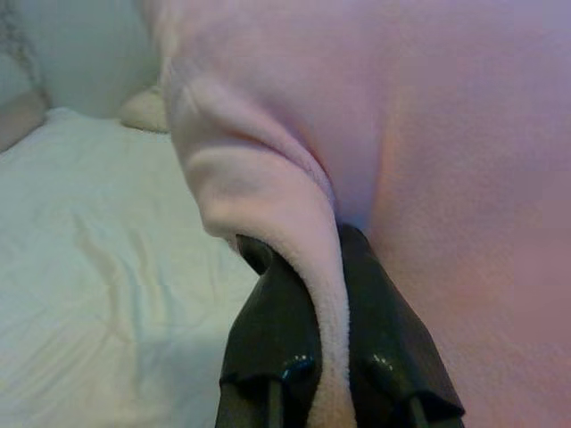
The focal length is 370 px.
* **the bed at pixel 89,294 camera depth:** 45.5 cm
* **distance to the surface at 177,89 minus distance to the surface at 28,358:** -25.9 cm
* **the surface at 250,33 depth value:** 9.4 cm
